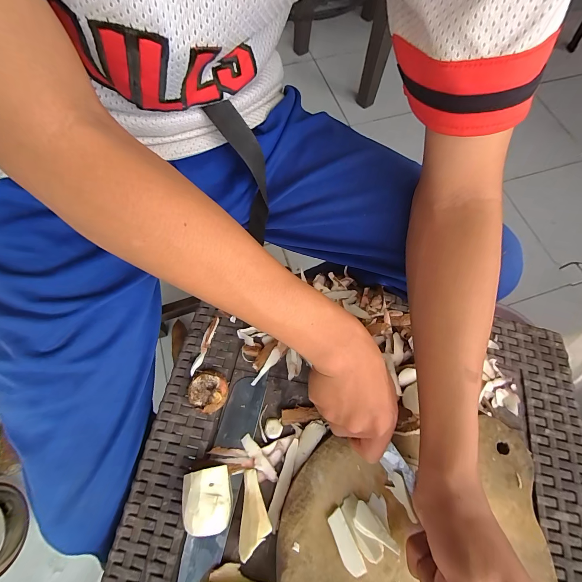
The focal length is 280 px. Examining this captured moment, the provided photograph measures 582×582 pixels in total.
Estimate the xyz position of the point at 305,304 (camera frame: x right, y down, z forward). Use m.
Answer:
(0.011, 0.010, 0.213)

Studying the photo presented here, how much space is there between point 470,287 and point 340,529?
0.237 m

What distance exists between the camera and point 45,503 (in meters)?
0.248

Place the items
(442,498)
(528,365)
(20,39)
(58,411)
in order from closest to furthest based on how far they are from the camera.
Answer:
(20,39) → (442,498) → (58,411) → (528,365)

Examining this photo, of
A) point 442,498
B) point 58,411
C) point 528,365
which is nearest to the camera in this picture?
point 442,498

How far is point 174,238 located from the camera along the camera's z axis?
0.167 m

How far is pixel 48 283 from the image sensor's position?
0.245 meters

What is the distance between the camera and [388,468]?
0.269m

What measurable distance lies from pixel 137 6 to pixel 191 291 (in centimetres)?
14.6

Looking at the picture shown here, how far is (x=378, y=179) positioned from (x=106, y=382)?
33.9 cm

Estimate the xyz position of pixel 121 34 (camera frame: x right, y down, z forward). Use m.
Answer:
(-0.085, -0.129, 0.143)

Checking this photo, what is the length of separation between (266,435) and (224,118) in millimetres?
306

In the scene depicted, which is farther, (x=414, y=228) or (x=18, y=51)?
(x=414, y=228)

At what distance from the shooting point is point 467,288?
0.743 ft

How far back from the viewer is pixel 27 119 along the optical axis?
130 mm

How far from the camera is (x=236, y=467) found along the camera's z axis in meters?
0.282

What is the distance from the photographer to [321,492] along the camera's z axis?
26.7 centimetres

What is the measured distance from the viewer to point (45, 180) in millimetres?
147

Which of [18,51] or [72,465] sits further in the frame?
[72,465]

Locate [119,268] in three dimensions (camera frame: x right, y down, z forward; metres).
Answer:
(-0.169, -0.022, 0.279)

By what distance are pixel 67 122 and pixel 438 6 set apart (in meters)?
0.216

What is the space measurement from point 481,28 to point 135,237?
227 mm

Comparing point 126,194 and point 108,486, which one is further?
point 108,486
